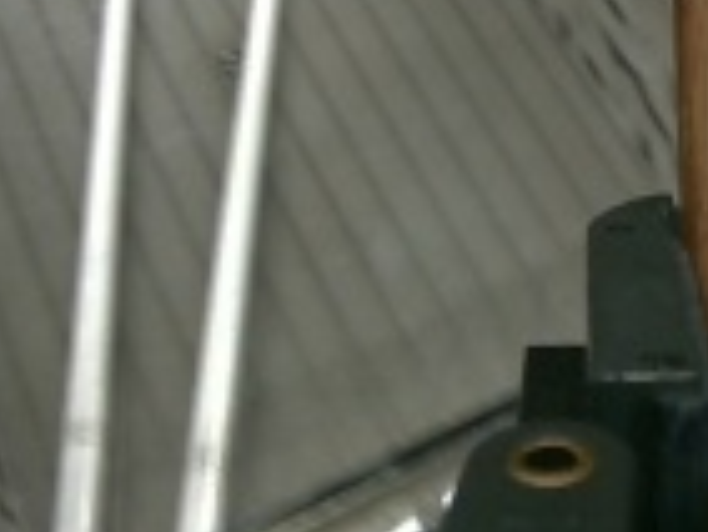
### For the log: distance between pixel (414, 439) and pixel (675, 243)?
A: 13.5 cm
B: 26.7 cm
A

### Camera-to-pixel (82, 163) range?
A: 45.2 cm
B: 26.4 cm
B

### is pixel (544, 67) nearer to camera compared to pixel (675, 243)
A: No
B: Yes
A

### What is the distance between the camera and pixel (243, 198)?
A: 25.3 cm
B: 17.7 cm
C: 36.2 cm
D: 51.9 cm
A

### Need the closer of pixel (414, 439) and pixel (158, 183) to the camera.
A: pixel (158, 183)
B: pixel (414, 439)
B

